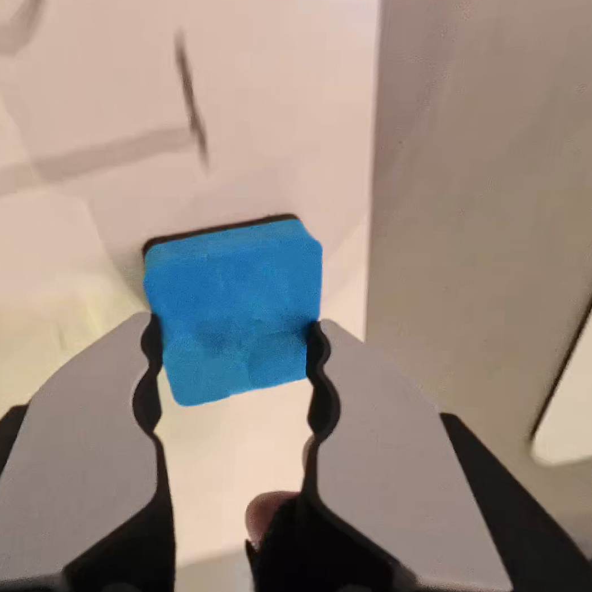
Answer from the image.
viewer distance to the spot at pixel (469,363):
0.207 m
the spot at pixel (259,556) depth from viewpoint:
0.104 m
the spot at pixel (19,555) range from camera:
0.055 m
viewer distance to the spot at pixel (377,544):
0.065 m
